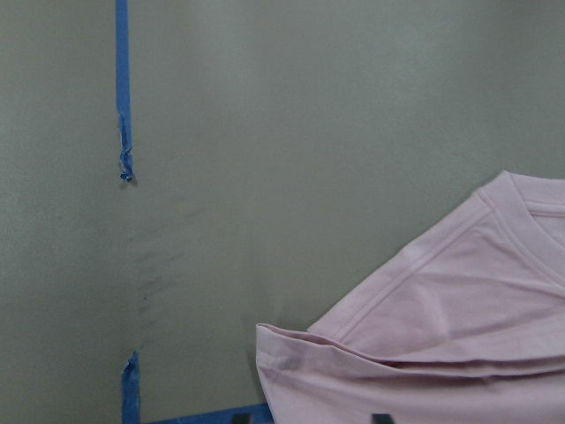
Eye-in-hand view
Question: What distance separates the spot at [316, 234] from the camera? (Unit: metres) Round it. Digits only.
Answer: 0.25

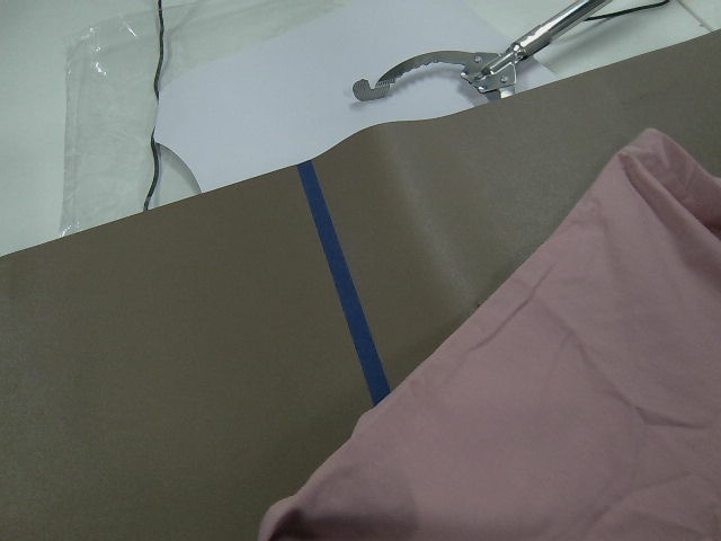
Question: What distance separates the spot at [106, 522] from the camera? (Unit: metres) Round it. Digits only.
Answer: 0.24

